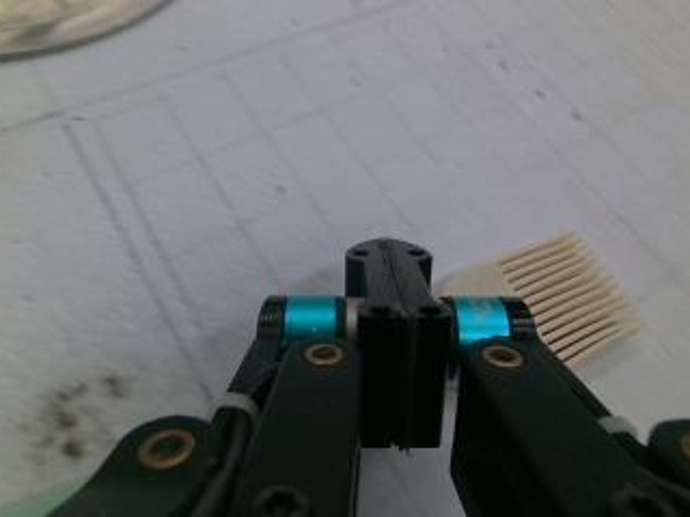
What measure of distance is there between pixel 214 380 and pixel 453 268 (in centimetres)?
6.3

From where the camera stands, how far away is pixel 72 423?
3.75 inches

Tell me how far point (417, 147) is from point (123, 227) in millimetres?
85

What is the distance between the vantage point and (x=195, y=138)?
0.131m

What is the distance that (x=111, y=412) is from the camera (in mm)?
97

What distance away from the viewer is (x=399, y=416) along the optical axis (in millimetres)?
78

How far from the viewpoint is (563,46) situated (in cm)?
17.4

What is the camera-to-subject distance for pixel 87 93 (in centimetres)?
13.2

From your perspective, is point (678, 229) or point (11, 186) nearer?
point (11, 186)

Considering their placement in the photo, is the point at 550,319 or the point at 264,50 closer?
the point at 550,319

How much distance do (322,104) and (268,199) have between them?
38mm

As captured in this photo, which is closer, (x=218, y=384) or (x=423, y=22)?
(x=218, y=384)

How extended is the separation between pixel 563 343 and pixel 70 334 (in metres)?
0.118

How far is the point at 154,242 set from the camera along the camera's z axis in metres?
0.115

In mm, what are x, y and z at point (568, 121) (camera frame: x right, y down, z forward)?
(75, -46, 157)

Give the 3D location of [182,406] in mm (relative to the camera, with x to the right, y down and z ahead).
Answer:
(-35, 32, 100)

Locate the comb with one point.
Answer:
(555,294)

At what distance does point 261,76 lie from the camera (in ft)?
0.474
